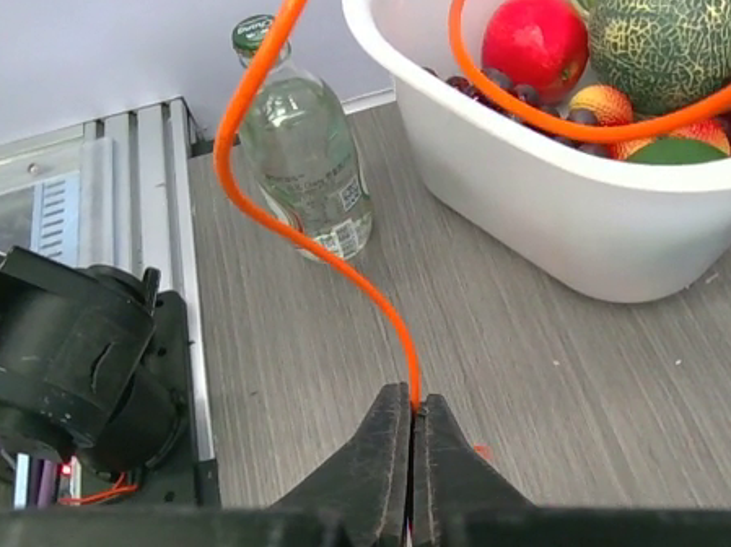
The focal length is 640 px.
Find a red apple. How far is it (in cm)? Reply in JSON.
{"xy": [536, 36], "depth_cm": 44.1}
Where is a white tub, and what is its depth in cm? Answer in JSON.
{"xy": [625, 231], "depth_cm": 31.6}
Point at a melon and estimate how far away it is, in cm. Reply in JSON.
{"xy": [679, 4], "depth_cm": 38.2}
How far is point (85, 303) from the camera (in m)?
0.290
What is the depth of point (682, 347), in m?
0.387
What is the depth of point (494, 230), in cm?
41.8
